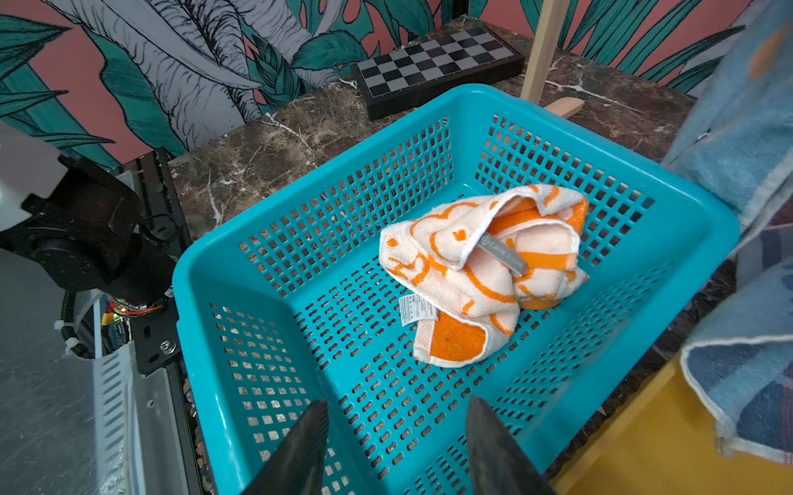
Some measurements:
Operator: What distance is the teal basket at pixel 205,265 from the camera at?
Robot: The teal basket at pixel 205,265 sits about 233 millimetres away.
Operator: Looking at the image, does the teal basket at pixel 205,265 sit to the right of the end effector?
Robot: Nope
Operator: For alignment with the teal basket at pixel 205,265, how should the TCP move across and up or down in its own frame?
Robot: Aligning the claw with the teal basket at pixel 205,265 in the tool frame takes 160 millimetres to the left and 24 millimetres down.
